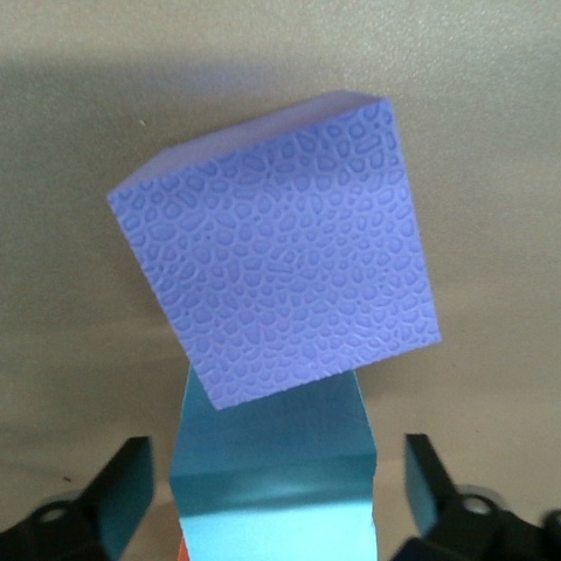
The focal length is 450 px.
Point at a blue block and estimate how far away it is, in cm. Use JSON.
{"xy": [277, 461], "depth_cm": 12.1}
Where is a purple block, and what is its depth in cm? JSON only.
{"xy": [277, 251], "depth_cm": 9.3}
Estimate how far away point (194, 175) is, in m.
0.086
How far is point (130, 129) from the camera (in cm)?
13.9
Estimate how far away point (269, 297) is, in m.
0.096
